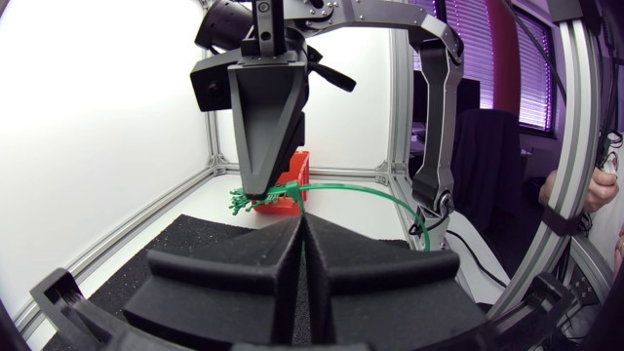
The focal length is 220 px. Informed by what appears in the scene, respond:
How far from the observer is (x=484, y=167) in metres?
0.738

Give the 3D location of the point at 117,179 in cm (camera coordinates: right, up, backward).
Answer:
(-49.3, -5.5, -43.5)

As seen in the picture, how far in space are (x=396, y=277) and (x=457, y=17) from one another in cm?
298.2

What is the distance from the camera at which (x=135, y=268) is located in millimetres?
322

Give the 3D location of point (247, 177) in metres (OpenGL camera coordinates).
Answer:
(-0.026, -0.009, -0.103)

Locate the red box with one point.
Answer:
(293, 174)

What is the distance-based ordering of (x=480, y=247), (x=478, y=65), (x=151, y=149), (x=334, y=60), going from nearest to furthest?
(x=480, y=247)
(x=151, y=149)
(x=334, y=60)
(x=478, y=65)

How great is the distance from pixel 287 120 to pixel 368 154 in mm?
718

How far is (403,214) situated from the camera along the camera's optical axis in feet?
1.671

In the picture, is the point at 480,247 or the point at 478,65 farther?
the point at 478,65

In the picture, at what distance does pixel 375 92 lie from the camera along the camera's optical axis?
0.720 meters

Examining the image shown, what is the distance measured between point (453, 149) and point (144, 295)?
106.1 cm

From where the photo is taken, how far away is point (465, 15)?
1.666 metres

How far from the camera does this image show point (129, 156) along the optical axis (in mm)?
477

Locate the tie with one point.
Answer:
[359,189]

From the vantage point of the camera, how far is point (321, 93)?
0.757m

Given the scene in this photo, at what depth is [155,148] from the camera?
584 mm

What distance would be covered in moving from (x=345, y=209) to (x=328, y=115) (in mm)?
343

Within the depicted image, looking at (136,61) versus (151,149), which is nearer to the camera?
(136,61)
